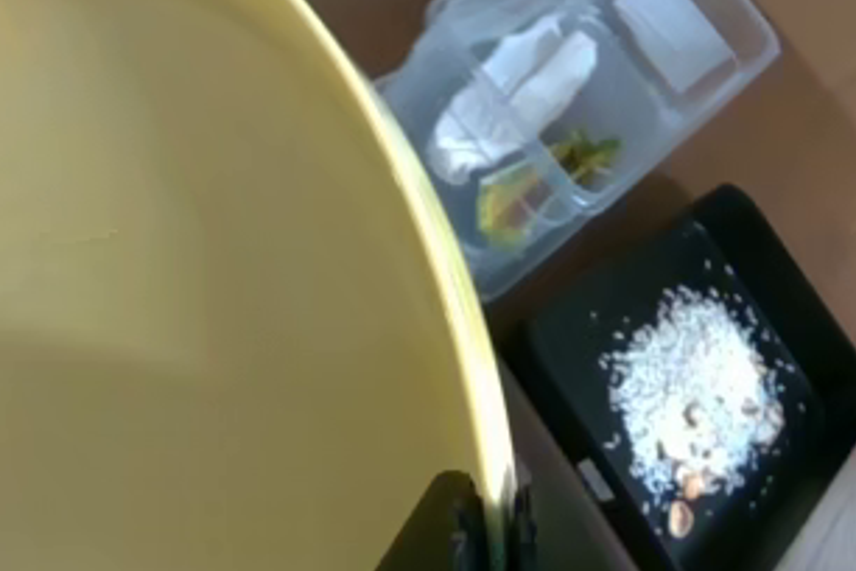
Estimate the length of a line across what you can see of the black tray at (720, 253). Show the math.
True size ≈ 19.1 cm
Opposite edges: (615, 261), (795, 531)
Size in pixels = √((795 − 615)² + (531 − 261)²) = 324 px
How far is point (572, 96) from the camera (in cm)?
63.5
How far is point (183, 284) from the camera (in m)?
0.15
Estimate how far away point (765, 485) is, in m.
0.56
